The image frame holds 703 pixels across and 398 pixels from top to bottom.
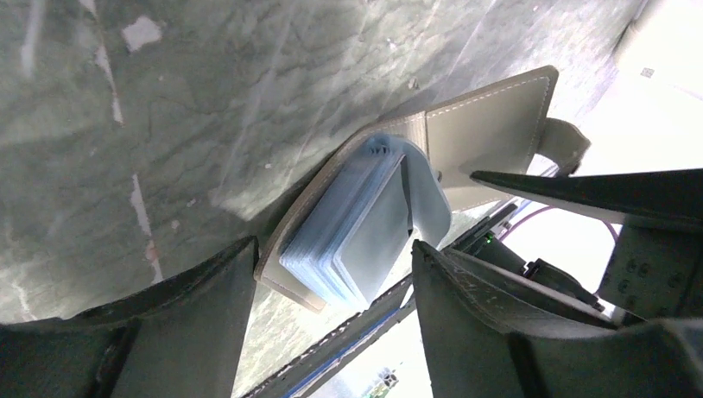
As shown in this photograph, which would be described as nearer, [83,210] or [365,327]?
[83,210]

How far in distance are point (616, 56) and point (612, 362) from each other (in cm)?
45.7

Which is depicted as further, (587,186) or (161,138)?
(587,186)

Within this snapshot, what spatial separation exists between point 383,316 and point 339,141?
0.965 ft

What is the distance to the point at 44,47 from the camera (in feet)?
0.23

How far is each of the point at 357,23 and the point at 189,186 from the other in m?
0.07

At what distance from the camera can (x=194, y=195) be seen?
0.12m

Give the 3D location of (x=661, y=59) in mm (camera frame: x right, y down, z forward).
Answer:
(300, -135, 360)

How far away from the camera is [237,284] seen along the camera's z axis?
0.12 metres

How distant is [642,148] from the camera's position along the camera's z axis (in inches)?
21.97

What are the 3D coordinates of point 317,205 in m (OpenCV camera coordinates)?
(-0.014, 0.003, 0.158)

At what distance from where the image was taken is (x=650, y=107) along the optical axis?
20.98 inches

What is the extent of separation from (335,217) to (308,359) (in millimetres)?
214

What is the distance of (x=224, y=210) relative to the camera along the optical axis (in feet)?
0.43

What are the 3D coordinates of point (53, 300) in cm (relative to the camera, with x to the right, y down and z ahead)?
(-8.6, 2.9, 10.6)

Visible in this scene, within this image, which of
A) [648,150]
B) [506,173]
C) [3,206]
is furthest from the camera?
[648,150]

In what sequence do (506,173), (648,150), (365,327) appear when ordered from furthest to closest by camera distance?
(648,150), (365,327), (506,173)

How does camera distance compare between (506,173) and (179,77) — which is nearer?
(179,77)

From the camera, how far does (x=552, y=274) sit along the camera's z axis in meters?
0.42

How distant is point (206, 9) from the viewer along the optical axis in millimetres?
86

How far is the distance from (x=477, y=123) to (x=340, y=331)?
22.2cm

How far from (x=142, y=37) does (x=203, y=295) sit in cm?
6.1

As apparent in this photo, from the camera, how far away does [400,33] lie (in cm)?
13.8
